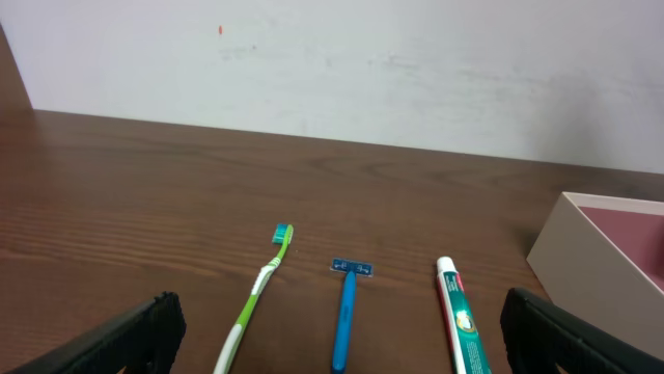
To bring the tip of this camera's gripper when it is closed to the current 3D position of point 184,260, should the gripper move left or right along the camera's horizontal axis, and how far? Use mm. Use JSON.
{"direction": "left", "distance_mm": 147}

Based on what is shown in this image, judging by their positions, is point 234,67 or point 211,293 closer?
point 211,293

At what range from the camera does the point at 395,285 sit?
0.329 metres

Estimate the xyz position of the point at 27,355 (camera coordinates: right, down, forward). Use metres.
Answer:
(-0.218, 0.118, 0.237)

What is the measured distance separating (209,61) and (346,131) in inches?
10.21

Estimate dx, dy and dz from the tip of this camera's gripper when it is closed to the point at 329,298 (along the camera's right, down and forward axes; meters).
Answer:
(-0.004, 0.067, 0.212)

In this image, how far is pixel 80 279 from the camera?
296 millimetres

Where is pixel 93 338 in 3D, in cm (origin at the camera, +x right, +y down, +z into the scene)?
(-4.7, 2.9, 6.5)

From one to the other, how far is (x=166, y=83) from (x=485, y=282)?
1.888 feet

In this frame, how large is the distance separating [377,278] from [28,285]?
1.013ft

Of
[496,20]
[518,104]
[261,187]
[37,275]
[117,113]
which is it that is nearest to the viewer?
[37,275]

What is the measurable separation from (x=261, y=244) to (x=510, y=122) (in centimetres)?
48.6

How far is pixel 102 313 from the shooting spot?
272 millimetres

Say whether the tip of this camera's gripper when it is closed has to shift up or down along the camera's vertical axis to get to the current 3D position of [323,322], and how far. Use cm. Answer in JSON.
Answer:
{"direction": "down", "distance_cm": 8.0}

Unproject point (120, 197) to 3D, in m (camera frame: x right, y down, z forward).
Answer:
(-0.260, 0.012, 0.405)

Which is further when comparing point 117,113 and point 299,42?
point 117,113

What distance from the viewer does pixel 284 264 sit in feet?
1.109

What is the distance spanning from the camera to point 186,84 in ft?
1.902

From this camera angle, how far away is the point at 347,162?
54.7 cm

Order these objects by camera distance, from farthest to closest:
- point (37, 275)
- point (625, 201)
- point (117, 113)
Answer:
point (117, 113) > point (625, 201) > point (37, 275)

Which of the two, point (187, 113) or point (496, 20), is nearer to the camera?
point (496, 20)

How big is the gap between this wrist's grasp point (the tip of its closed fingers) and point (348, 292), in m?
0.209

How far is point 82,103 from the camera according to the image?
1.981 ft

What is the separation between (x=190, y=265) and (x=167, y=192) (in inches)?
5.58

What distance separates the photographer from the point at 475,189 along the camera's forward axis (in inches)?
20.08

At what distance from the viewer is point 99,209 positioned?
38.3 centimetres

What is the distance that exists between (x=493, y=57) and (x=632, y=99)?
0.257 metres
